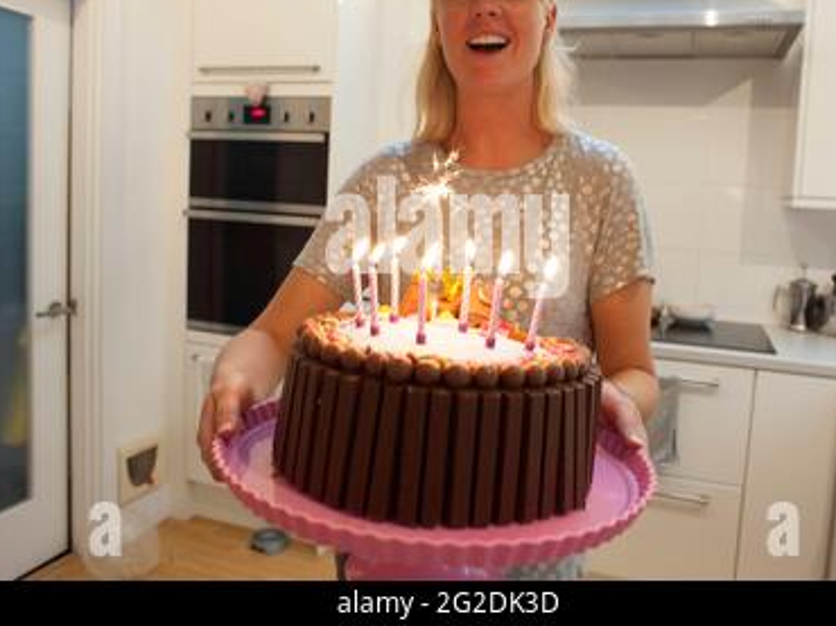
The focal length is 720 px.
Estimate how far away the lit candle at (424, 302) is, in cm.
73.6
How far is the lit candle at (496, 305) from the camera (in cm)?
72.2
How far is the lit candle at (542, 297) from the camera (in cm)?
72.8
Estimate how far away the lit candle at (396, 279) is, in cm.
81.0
